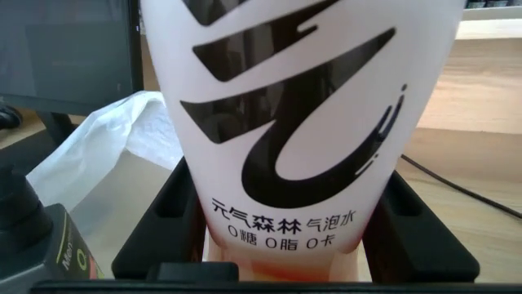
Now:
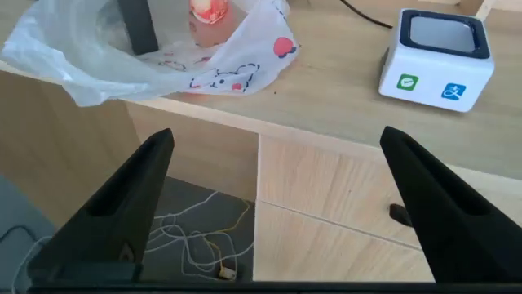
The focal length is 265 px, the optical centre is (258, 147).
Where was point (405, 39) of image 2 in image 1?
out of view
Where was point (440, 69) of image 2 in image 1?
out of view
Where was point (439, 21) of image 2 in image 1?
out of view
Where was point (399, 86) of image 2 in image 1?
out of view
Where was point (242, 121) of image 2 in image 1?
out of view
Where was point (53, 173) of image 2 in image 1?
out of view
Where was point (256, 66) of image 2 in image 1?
out of view
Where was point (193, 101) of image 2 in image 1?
out of view
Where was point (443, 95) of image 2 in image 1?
out of view
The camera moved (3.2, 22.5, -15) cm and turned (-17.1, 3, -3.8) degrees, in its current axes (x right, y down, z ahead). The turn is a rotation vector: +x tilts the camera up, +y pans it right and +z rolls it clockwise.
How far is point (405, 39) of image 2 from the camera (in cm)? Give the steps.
Same point in image 1: out of view, so can't triangulate
Estimated depth ≈ 26.2 cm
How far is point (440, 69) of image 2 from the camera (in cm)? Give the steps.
Same point in image 1: out of view, so can't triangulate
Estimated depth ≈ 25.0 cm
